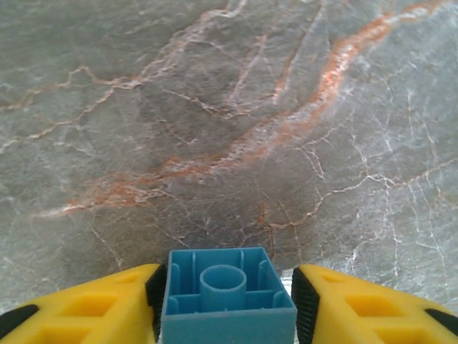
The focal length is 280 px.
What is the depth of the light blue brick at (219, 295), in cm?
6.9
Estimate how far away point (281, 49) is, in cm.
8.4
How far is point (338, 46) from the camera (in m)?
0.085
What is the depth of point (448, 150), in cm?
9.8
